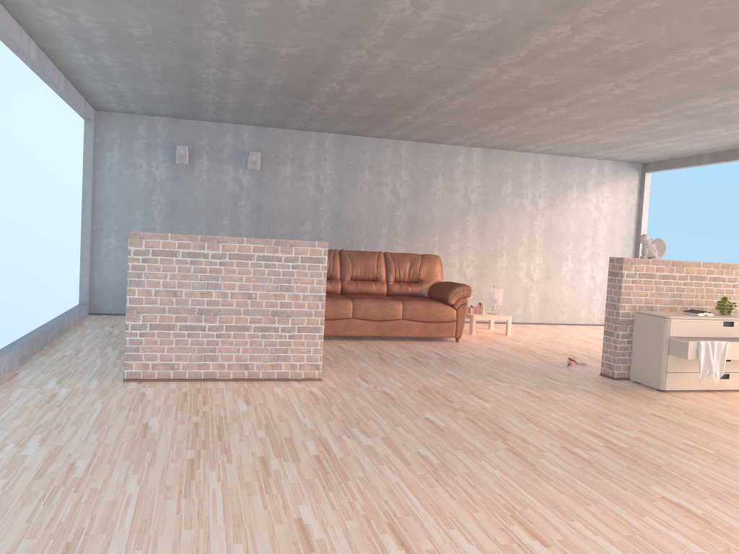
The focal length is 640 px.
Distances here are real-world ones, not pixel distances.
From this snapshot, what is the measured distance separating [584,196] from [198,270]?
664 cm

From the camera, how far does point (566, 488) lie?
2.92 meters

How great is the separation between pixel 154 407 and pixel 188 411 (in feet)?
0.73

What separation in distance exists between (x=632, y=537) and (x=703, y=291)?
3887mm

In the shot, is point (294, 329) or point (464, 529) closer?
point (464, 529)

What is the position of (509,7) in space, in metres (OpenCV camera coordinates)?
(0.81, -1.56, 3.70)

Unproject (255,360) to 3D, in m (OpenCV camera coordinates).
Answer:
(-0.84, 0.62, 4.73)

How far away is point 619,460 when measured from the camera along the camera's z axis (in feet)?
11.0

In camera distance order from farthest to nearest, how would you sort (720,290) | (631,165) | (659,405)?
(631,165)
(720,290)
(659,405)

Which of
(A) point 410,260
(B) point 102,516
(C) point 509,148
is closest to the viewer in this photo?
(B) point 102,516

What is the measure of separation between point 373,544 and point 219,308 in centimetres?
271

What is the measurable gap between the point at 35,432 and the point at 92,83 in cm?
410

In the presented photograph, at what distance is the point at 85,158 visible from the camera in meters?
7.62

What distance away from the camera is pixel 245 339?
4700 mm

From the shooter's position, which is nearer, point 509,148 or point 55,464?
point 55,464

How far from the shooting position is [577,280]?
9.49m

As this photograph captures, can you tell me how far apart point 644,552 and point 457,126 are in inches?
229

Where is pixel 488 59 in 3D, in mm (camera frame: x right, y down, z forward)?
(885, -1612, 4742)

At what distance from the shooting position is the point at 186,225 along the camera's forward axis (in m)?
8.04

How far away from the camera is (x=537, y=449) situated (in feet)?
11.4

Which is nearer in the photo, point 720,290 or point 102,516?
point 102,516

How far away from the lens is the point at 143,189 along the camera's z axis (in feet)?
25.9

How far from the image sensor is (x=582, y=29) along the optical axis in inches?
158
